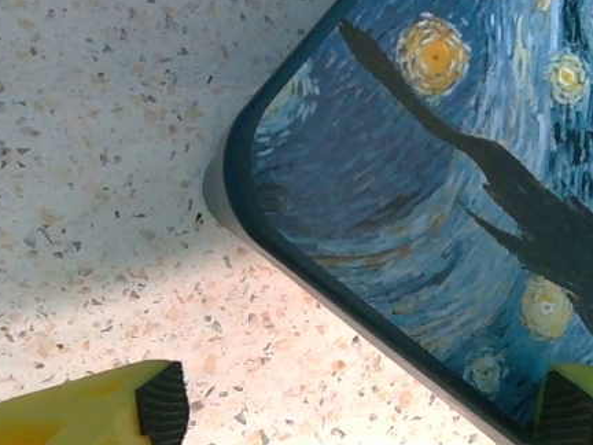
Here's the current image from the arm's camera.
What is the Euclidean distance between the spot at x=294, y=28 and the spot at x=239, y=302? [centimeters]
8.0 cm.
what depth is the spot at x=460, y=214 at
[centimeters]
9.0 cm.
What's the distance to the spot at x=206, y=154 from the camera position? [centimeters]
14.8 cm.
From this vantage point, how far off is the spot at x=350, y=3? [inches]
3.4 in.
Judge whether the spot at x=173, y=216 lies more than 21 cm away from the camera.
No.
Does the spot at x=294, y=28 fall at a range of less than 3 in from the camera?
No.
